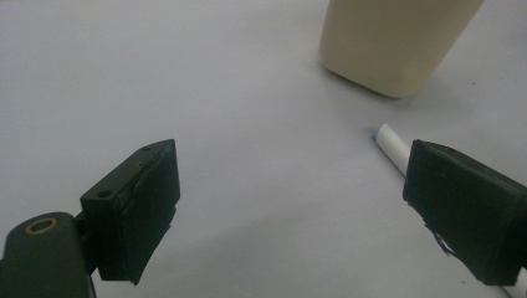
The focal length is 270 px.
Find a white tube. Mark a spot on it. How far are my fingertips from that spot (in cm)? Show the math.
Where the fingertips would meet: pixel (287, 153), depth ≈ 11.2 cm
White tube: pixel (395, 148), depth ≈ 16.3 cm
Ahead = object depth − fingertip depth = 16.3 − 11.2 = 5.1 cm
Right of the fingertips ≈ 7.0 cm
Down from the fingertips ≈ -0.2 cm
Distance = √(ahead² + right² + down²) = √(5.1² + 7.0² + (-0.2)²) = 8.7 cm
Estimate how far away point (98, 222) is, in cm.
6.2
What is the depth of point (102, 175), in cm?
14.9
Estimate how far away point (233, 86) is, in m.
0.201
